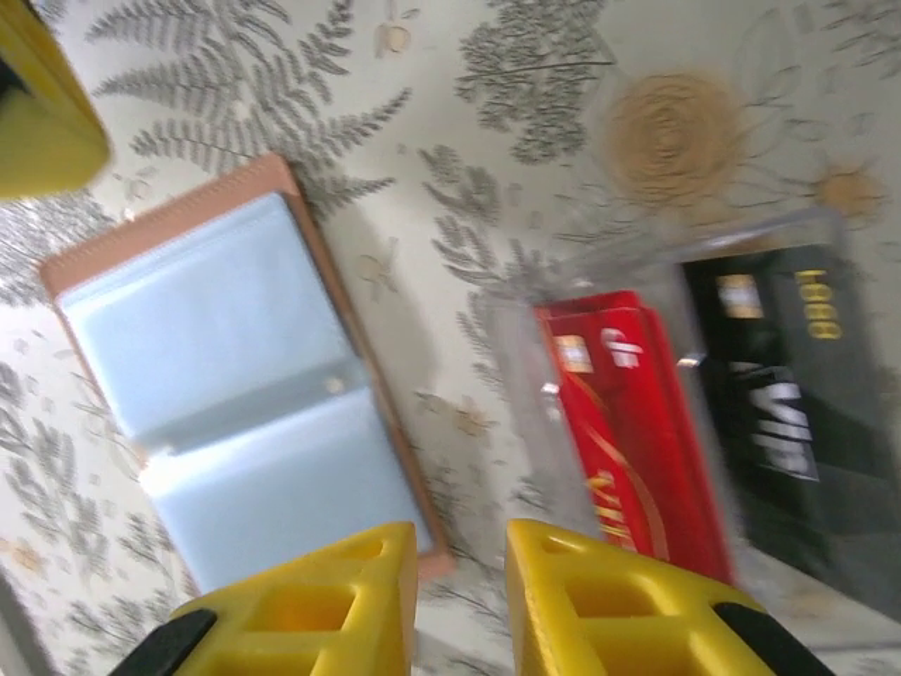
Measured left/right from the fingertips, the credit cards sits 44 mm right.
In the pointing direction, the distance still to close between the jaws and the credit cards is 55 mm.
